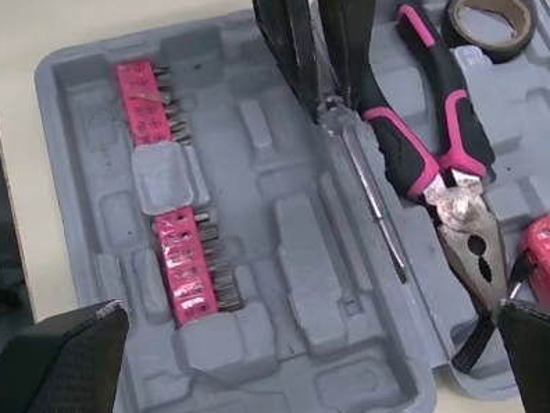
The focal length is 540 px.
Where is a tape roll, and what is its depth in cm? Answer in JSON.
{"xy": [499, 0], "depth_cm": 26.9}
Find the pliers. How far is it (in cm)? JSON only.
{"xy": [446, 181], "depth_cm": 23.5}
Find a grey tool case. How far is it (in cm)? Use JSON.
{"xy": [236, 399], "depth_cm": 20.2}
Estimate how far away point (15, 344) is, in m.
0.073
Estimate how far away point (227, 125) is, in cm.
24.2
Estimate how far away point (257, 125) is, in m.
0.240
